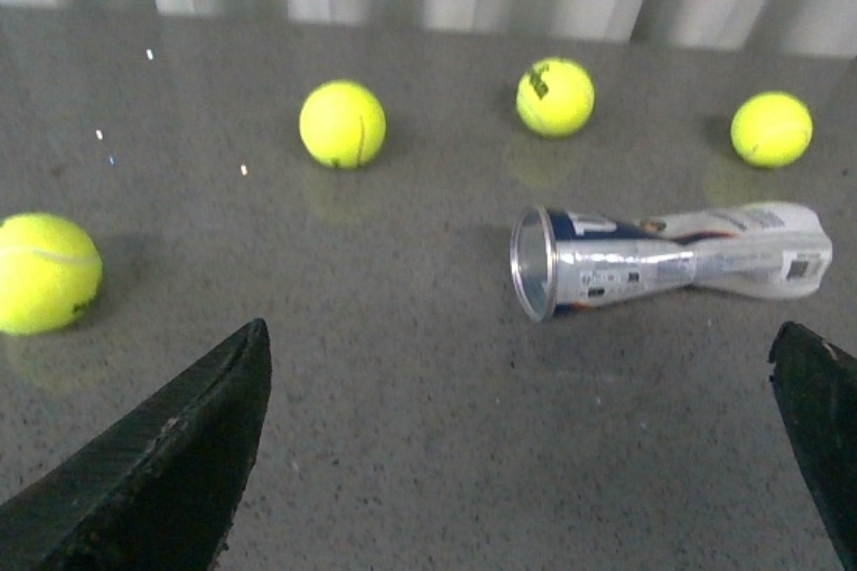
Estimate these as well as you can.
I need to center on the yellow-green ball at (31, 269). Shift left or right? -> Left
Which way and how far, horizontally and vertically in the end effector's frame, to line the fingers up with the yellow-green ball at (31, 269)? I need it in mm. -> Left by 236 mm / down by 119 mm
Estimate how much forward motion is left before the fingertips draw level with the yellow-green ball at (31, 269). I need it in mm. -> 193 mm
